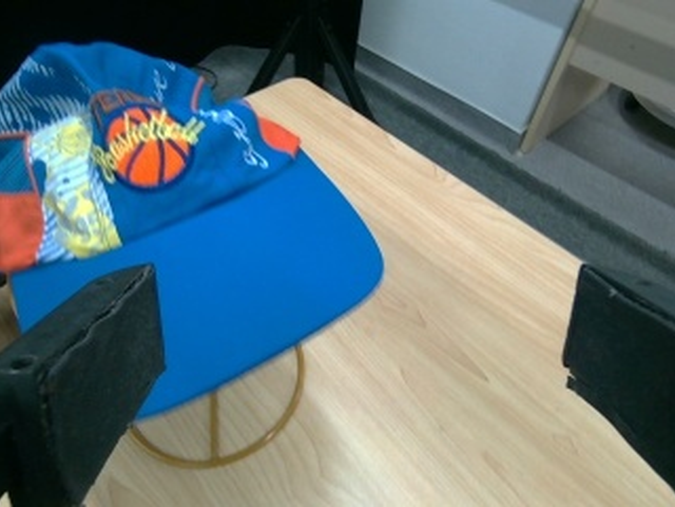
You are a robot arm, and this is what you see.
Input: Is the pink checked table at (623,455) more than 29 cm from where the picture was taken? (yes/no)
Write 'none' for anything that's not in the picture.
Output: none
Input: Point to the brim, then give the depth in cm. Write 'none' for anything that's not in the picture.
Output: (247,275), 16.3 cm
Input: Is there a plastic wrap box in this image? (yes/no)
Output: No
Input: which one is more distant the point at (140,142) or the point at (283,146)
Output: The point at (283,146)
